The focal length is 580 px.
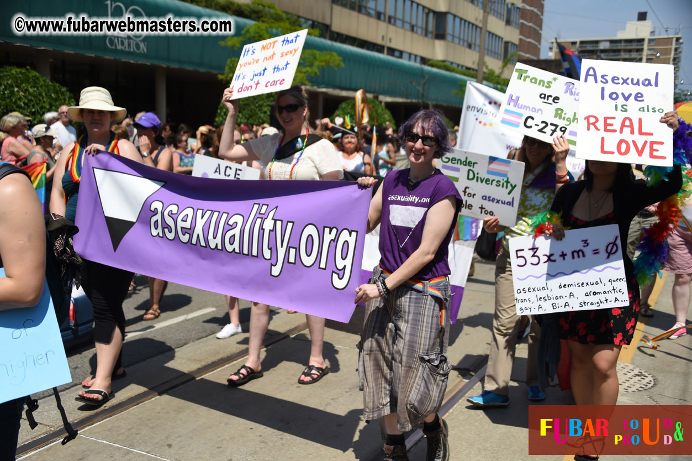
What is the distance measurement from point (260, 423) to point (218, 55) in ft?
65.7

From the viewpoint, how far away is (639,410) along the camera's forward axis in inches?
165

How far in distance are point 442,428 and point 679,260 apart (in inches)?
160

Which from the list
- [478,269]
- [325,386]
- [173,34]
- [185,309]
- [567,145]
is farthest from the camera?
[173,34]

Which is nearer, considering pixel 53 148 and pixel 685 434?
pixel 685 434

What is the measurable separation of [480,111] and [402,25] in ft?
121

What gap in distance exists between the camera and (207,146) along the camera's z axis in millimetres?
10906

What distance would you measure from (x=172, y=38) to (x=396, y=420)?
19.3 meters

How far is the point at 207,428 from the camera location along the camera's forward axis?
3777 millimetres

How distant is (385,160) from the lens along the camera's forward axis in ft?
39.3

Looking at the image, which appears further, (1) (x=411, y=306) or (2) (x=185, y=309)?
(2) (x=185, y=309)

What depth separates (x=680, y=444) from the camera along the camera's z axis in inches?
147

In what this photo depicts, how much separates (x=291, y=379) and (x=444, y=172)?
2028 mm

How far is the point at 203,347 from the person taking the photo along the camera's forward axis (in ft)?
17.4

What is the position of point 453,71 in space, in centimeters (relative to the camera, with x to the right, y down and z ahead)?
(811, -1200, 4394)

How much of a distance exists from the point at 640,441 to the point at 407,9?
42.4 m

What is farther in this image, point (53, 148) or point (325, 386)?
point (53, 148)

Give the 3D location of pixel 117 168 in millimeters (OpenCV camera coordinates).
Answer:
(-1640, -442, 4184)

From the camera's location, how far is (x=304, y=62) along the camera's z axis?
21.9 m

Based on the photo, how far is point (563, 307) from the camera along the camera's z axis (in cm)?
346

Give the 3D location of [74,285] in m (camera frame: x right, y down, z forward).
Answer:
(-2.40, 0.49, 5.16)

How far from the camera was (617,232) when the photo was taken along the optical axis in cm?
330

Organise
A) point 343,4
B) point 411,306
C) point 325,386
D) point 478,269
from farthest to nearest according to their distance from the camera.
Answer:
point 343,4
point 478,269
point 325,386
point 411,306
